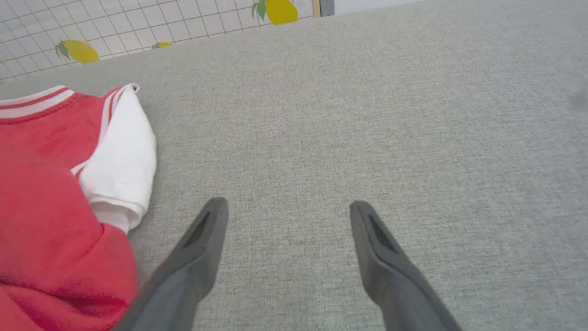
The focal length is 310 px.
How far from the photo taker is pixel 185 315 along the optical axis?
68 mm

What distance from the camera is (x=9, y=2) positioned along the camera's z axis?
2.485 feet

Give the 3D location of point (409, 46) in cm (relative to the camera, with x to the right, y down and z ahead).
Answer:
(9.8, -10.1, 27.3)

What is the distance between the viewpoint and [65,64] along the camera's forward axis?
0.89 meters

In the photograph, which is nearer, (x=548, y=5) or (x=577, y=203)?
(x=577, y=203)

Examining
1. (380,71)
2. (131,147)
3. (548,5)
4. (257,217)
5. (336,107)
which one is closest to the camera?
(257,217)

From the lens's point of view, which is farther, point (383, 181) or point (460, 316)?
point (383, 181)

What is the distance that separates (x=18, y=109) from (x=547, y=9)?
1.617 ft

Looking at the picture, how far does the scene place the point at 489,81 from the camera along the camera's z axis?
0.23 meters

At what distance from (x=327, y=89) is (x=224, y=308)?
169mm

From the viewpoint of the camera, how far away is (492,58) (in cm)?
24.6

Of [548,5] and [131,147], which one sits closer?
[131,147]

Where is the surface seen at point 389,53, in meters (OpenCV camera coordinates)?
(0.080, -0.094, 0.268)

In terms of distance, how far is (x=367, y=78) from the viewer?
0.799ft

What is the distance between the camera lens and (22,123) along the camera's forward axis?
247 millimetres

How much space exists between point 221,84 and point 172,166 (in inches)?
3.92

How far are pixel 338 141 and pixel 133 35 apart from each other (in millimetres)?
874

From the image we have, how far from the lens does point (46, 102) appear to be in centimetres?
25.6

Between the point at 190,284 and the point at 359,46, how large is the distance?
0.27 metres

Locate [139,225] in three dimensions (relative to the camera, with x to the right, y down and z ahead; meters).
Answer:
(-0.089, 0.035, 0.174)

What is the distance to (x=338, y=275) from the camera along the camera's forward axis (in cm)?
13.9

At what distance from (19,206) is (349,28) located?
30.5 centimetres

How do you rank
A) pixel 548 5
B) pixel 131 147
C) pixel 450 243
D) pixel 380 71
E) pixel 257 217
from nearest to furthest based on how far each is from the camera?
pixel 450 243 → pixel 257 217 → pixel 131 147 → pixel 380 71 → pixel 548 5
